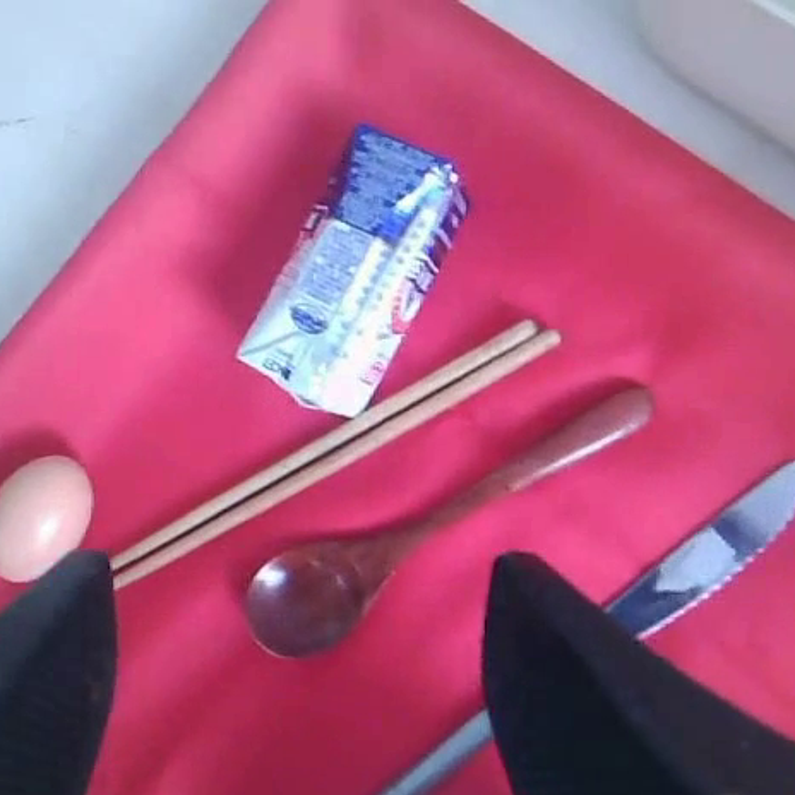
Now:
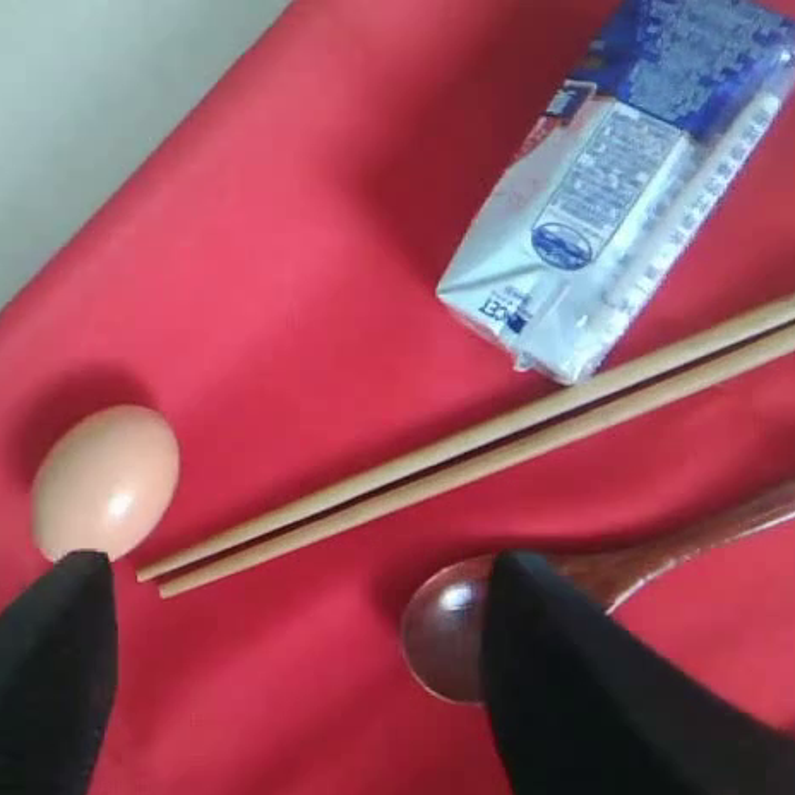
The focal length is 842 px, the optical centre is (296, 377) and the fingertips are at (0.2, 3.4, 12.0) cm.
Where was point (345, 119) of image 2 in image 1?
[189, 236]
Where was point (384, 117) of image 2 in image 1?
[217, 234]
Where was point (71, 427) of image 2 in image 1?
[11, 477]
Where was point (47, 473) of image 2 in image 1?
out of view
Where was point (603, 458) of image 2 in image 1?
[379, 468]
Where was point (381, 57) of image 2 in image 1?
[211, 193]
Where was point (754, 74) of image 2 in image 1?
[416, 196]
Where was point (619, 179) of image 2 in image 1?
[339, 272]
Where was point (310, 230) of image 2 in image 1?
[173, 315]
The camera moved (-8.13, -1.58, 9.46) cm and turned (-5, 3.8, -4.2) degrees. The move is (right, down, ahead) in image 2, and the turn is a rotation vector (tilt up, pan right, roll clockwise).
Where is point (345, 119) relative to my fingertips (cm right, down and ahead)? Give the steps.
Match in image 1: (189, 236)
Lens distortion: small
With the camera's turn undone = (189, 236) rotated by (5, -3.8, 4.2) degrees = (143, 147)
Parallax in x = 143 - 345 = -202 px
Pixels from centre = 143 - 296 = -153 px
Depth = (focal length × move right - pixels from centre × move ahead) / parallax = (842 × (-8.13) - (-153) × 9.46) / (-202) = (-6845.46 - (-1447.38)) / (-202) = -5398.08 / (-202) = 26.7 cm
Right of the camera = (x - centre x) × depth / focal length = (345 - 296) × 26.7 / 842 = 1.6 cm
Down from the camera = (y - centre y) × depth / focal length = (119 - 377) × 26.7 / 842 = -8.2 cm
Offset = (right, down, depth) - fingertips = (1.6, -8.2, 26.7) - (0.2, 3.4, 12.0) = (1.4, -11.6, 14.7) cm
Between the fingers? no
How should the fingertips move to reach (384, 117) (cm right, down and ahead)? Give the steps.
Match in image 1: (217, 234)
Lens distortion: small
With the camera's turn undone = (217, 234) rotated by (5, -3.8, 4.2) degrees = (172, 148)
Parallax in x = 172 - 384 = -212 px
Pixels from centre = 172 - 296 = -124 px
Depth = (focal length × move right - pixels from centre × move ahead) / parallax = (842 × (-8.13) - (-124) × 9.46) / (-212) = (-6845.46 - (-1173.04)) / (-212) = -5672.42 / (-212) = 26.8 cm
Right of the camera = (x - centre x) × depth / focal length = (384 - 296) × 26.8 / 842 = 2.8 cm
Down from the camera = (y - centre y) × depth / focal length = (117 - 377) × 26.8 / 842 = -8.3 cm
Offset = (right, down, depth) - fingertips = (2.8, -8.3, 26.8) - (0.2, 3.4, 12.0) = (2.6, -11.7, 14.8) cm
Between the fingers? no
